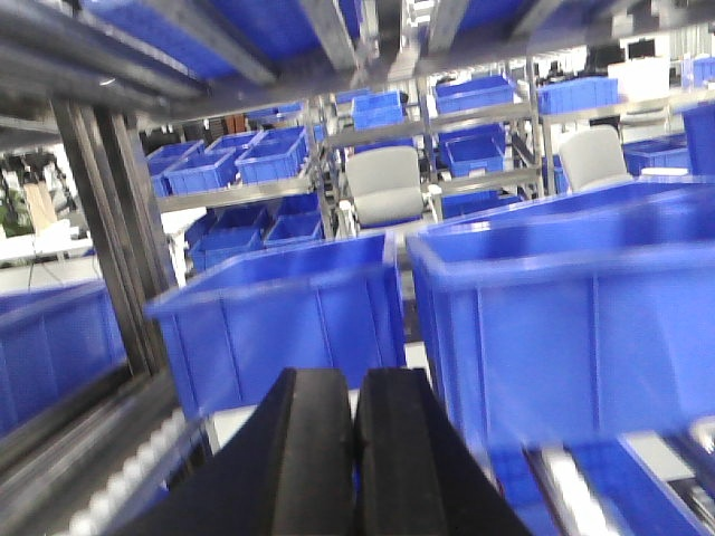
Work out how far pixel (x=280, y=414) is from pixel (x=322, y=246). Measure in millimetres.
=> 916
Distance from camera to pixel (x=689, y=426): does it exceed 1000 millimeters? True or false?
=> False
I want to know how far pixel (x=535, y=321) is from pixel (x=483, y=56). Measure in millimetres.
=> 539
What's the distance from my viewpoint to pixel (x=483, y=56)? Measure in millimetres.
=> 889
